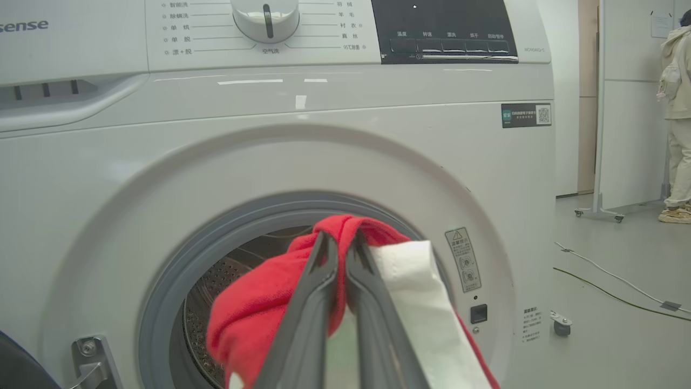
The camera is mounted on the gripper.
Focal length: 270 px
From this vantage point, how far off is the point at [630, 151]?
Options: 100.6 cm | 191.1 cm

191.1 cm

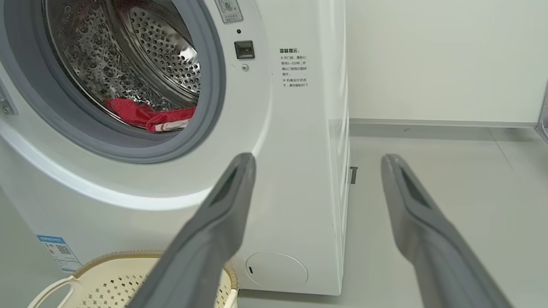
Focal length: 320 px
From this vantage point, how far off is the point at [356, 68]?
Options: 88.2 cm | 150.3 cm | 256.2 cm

88.2 cm

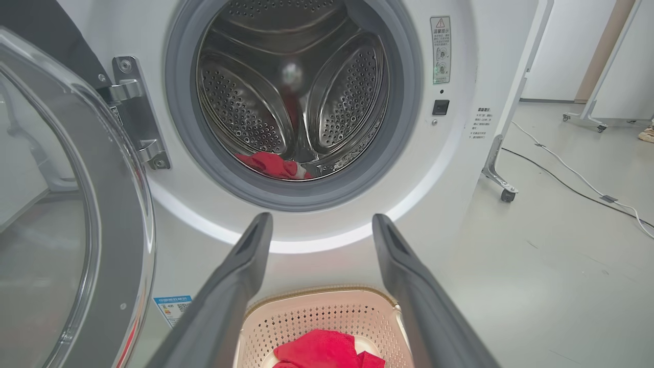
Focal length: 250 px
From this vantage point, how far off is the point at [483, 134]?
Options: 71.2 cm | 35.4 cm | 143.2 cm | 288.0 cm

35.4 cm

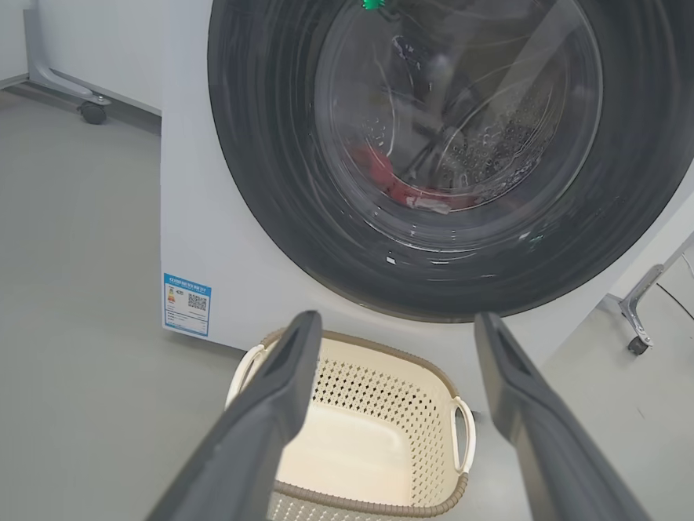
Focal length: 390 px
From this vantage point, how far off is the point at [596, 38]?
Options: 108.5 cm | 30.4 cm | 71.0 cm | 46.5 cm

30.4 cm

